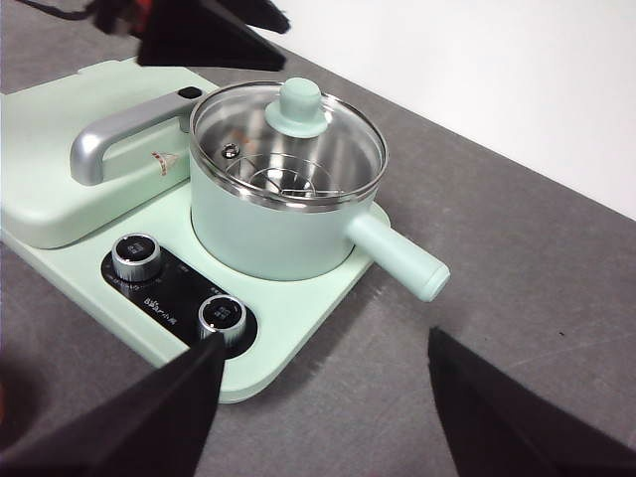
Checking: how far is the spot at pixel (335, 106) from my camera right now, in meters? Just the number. 0.394
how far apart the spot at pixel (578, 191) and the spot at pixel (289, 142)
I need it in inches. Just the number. 20.6
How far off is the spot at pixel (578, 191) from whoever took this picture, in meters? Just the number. 0.682
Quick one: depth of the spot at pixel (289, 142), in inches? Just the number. 14.2
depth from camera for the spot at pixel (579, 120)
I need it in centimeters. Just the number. 63.3
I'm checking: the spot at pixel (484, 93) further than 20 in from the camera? Yes
